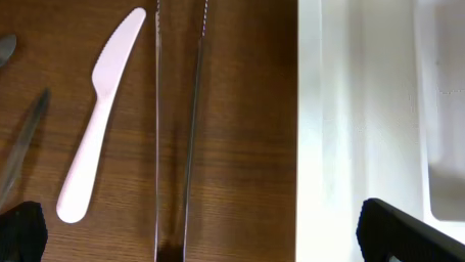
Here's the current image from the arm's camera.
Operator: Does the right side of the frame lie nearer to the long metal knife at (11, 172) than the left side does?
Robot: no
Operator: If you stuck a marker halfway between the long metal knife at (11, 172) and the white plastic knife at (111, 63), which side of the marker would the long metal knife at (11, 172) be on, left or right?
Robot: left
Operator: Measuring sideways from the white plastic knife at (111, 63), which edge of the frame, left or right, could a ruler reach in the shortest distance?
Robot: left
